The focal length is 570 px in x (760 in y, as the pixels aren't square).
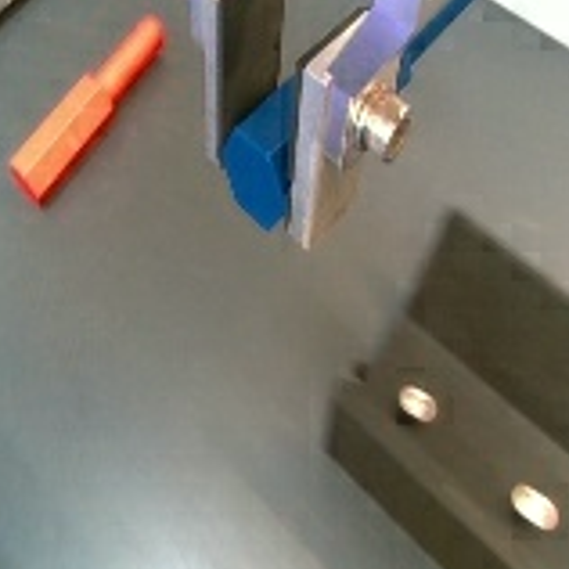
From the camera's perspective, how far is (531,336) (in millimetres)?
229

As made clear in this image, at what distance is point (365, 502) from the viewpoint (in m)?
0.23

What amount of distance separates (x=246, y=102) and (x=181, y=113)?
0.540 feet

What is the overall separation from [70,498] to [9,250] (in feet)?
0.34

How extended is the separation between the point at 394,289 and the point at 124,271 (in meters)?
0.13

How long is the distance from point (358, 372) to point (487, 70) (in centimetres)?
15.4

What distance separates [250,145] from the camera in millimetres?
145

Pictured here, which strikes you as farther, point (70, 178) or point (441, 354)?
point (70, 178)

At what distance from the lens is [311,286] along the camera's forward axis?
0.872 ft

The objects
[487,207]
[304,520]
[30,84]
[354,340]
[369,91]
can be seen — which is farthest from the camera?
[30,84]

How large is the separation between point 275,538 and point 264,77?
138 millimetres

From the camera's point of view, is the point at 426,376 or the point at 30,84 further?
the point at 30,84

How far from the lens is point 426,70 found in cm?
31.5

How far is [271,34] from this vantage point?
0.484 ft

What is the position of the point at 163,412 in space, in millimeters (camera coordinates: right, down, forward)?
(-53, 42, 243)

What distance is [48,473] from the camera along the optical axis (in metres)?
0.23

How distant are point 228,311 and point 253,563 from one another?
84mm

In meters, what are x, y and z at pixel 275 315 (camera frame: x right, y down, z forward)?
(-0.004, 0.011, 0.260)

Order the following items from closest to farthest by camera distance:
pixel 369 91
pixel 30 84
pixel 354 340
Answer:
pixel 369 91 < pixel 354 340 < pixel 30 84

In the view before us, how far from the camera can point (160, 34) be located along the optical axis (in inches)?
12.19

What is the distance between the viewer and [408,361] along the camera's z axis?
24.4 centimetres

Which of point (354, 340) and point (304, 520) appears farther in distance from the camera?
point (354, 340)

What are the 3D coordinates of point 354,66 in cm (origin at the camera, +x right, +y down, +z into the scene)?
(1.4, -3.2, 11.1)
